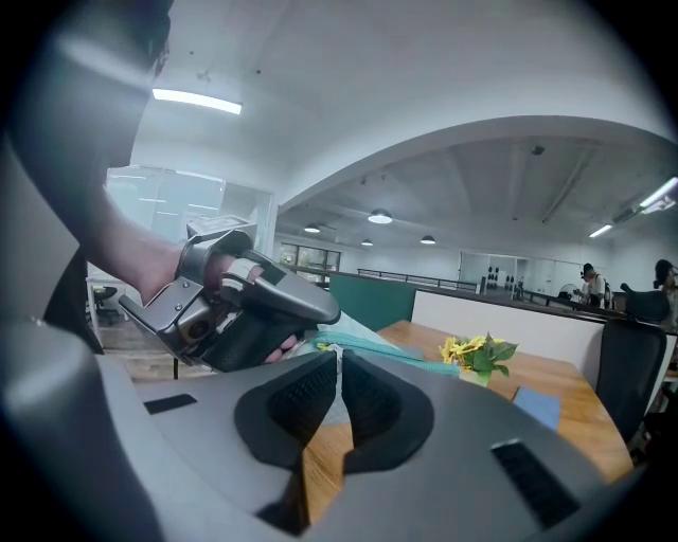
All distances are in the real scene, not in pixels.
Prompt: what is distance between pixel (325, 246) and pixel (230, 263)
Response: About 543.2cm.

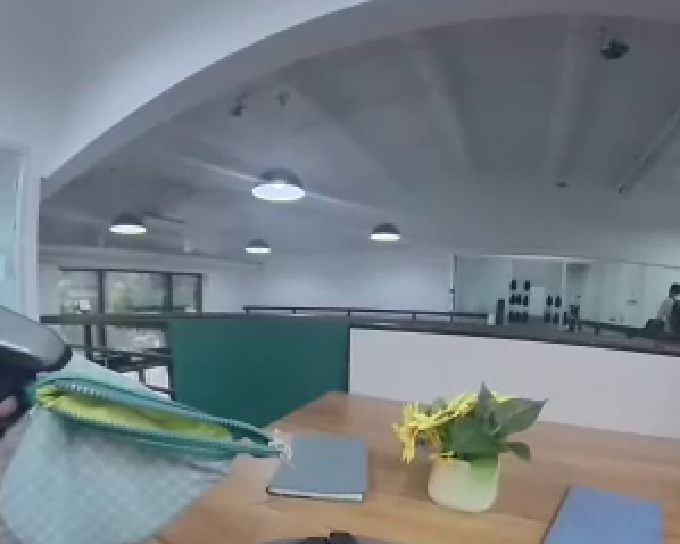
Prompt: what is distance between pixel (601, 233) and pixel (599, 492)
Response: About 533.2cm.

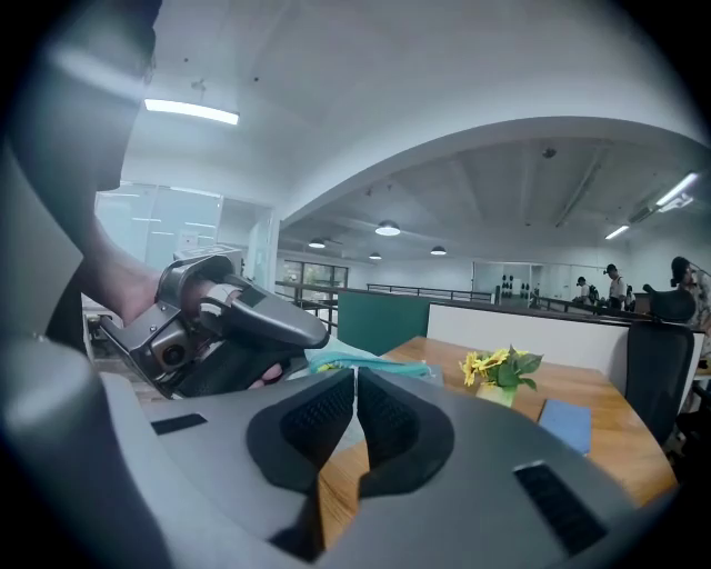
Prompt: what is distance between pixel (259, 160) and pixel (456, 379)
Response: About 347.9cm.

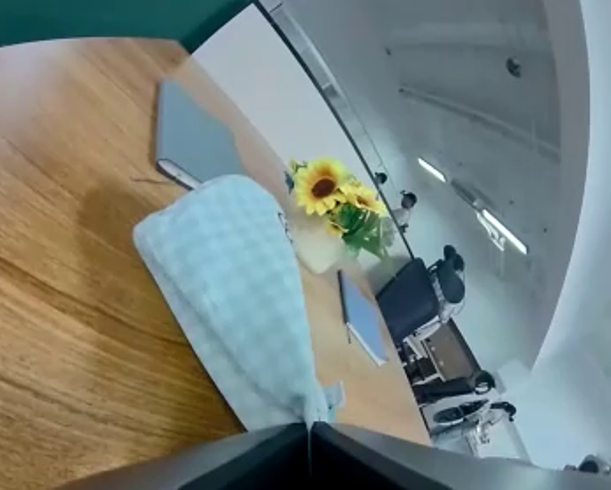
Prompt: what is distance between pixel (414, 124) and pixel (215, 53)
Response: About 500.0cm.

